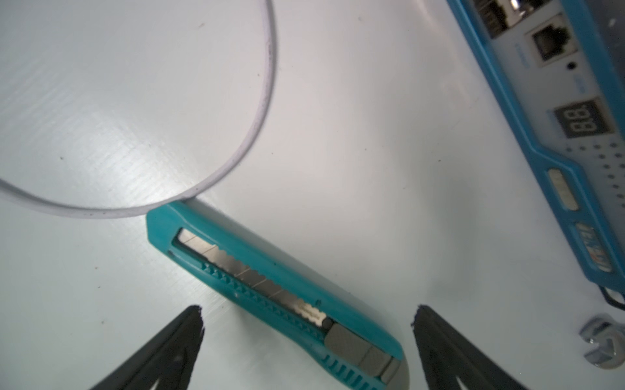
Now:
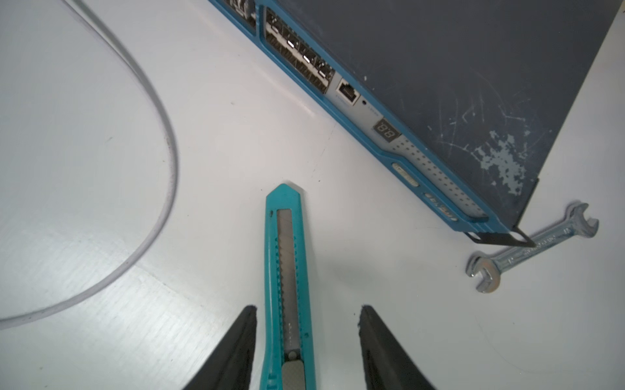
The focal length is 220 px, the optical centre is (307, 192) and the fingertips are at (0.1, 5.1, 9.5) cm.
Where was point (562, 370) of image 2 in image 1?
out of view
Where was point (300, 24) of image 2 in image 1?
out of view
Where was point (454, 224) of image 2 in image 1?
[599, 275]
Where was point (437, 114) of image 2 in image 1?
out of view
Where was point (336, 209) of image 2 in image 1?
[435, 205]
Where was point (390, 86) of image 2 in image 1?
out of view
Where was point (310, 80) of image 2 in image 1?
[481, 12]
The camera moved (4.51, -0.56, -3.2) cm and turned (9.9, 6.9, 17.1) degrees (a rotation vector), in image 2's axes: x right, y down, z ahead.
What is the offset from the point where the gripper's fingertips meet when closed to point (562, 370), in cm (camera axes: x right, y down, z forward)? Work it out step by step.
Same point in image 1: out of view, so can't triangulate
Depth ≈ 18.2 cm
Right of the camera ≈ 21.2 cm
Down from the camera ≈ 13.8 cm
Offset = (right, down, depth) - fingertips = (21.2, 13.8, 18.2) - (0.1, 5.1, 9.5) = (21.1, 8.7, 8.7) cm
Between the fingers? no
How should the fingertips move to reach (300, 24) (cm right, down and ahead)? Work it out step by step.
Same point in image 1: out of view, so can't triangulate
Depth ≈ 13.3 cm
Right of the camera ≈ -0.4 cm
Down from the camera ≈ -9.5 cm
Offset = (right, down, depth) - fingertips = (-0.4, -9.5, 13.3) - (0.1, 5.1, 9.5) = (-0.5, -14.6, 3.8) cm
Between the fingers? no
